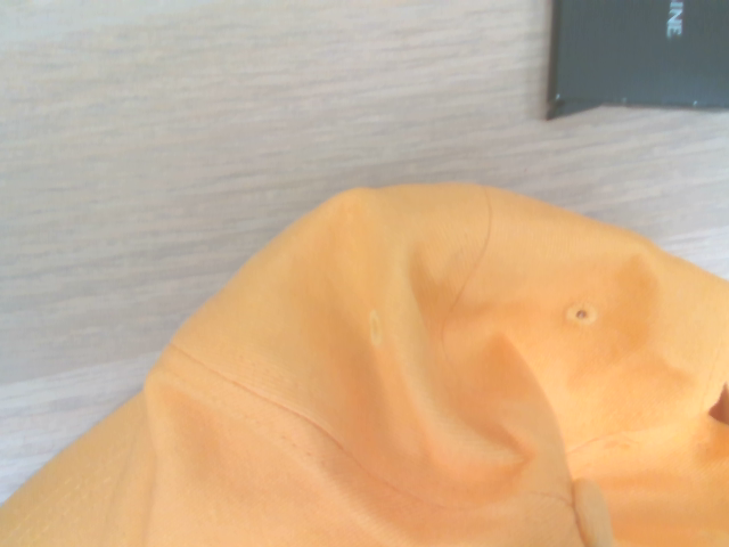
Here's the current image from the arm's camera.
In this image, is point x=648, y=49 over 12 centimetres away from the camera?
Yes.
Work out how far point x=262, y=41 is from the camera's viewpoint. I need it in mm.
209 millimetres.
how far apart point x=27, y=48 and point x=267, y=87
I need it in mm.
71 millimetres.
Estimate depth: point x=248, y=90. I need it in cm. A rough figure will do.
21 centimetres.
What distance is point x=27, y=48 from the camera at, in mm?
206 millimetres.
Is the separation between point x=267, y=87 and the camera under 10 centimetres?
No.
